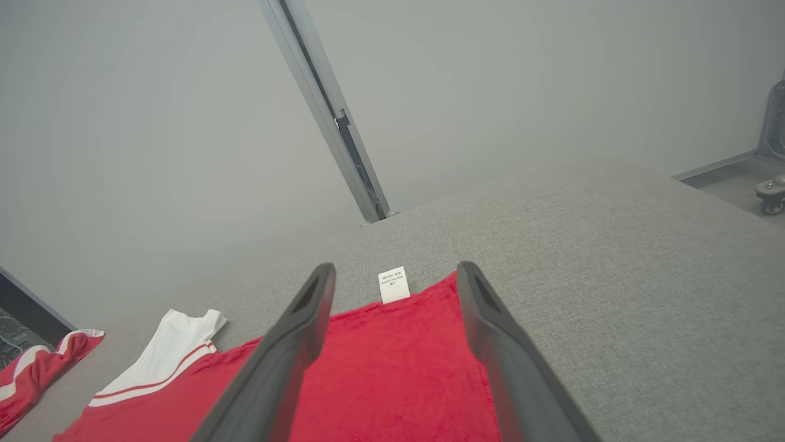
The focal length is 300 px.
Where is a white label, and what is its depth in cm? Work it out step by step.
Location: (394, 285)
Opposite edges: (389, 270), (397, 299)
Span in pixels = sqrt((397 - 389)^2 + (299 - 270)^2) = 30 px
Physical span ≈ 2.8 cm
Depth = focal length * physical span / span in pixels = 300 * 2.8 / 30 = 28.0 cm
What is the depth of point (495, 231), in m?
0.318
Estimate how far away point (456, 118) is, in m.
0.640
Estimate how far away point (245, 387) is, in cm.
6.2
